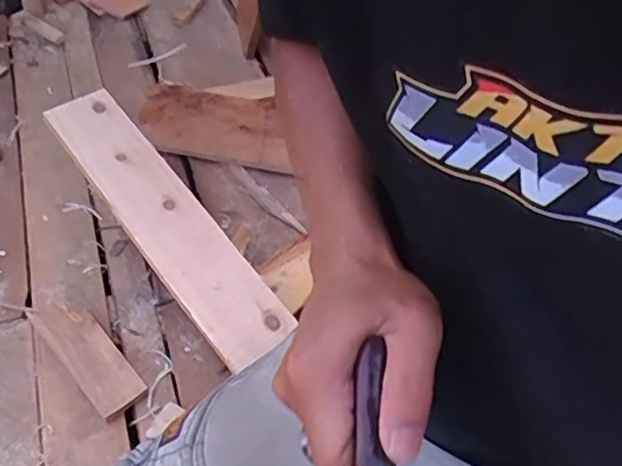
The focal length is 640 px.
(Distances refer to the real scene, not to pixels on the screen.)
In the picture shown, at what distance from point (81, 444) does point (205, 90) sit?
1.980ft

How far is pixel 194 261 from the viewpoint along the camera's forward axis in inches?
30.67

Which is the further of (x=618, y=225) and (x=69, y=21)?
(x=69, y=21)

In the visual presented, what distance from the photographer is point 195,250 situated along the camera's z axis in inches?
31.11

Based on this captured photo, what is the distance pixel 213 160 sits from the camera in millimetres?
1002

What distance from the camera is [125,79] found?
111.4 cm

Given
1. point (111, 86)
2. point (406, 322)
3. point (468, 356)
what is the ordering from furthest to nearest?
point (111, 86), point (468, 356), point (406, 322)

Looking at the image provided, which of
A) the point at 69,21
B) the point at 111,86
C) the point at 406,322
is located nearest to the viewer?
the point at 406,322

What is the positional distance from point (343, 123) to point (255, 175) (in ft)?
1.935

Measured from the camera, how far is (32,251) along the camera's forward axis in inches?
33.94

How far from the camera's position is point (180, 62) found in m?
1.170

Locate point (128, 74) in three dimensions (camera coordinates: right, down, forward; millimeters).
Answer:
(-321, -280, 1126)

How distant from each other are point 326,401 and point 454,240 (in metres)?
0.097

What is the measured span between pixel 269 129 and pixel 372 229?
2.258 ft

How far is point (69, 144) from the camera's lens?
2.728 ft

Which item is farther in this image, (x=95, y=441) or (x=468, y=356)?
(x=95, y=441)

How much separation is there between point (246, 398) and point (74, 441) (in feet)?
1.003

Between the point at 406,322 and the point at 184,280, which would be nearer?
the point at 406,322

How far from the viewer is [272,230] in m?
0.916

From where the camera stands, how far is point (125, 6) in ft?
4.090

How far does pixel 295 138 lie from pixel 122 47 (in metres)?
0.860

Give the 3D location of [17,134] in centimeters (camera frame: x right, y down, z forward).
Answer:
(-46.2, -15.5, 100.9)

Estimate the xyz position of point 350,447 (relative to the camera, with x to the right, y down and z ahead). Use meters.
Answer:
(0.017, 0.092, 0.274)
